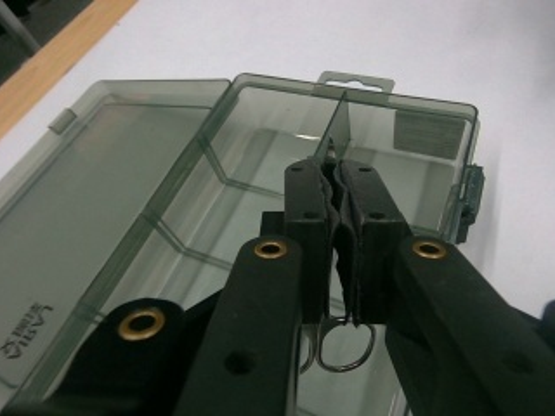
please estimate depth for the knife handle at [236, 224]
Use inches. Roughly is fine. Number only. No knife handle in view.
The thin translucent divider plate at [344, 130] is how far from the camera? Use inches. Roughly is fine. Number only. 8
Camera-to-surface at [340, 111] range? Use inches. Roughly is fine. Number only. 8
